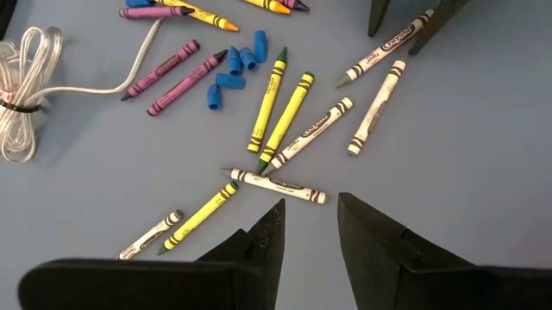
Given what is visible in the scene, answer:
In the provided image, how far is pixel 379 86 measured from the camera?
0.714 feet

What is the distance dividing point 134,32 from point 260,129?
17.1cm

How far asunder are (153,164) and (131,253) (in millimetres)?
79

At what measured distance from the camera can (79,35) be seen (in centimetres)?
29.1

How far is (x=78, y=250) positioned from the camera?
0.260 metres

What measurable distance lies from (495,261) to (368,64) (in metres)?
0.165

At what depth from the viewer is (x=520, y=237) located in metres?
0.185

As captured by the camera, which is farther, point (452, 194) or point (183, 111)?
point (183, 111)

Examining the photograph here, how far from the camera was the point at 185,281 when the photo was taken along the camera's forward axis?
0.116ft

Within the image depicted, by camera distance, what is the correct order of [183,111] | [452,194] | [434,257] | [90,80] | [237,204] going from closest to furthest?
[434,257], [452,194], [237,204], [183,111], [90,80]

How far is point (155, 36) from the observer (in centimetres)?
27.0

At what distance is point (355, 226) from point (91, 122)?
28.8 centimetres

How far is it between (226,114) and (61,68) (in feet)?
0.650

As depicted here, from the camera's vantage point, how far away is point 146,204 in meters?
0.249

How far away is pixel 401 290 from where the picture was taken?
58 millimetres

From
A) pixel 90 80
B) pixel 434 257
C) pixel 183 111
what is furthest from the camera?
pixel 90 80

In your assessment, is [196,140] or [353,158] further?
[196,140]

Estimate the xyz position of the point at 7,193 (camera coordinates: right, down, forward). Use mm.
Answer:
(-281, 37, 287)

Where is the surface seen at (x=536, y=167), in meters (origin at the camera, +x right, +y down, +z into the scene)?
(0.176, 0.006, 0.188)

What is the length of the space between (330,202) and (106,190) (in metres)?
0.207

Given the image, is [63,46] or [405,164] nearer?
[405,164]

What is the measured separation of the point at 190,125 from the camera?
249 mm

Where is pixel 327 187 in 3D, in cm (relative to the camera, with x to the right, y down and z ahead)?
(3.8, 2.3, 21.7)
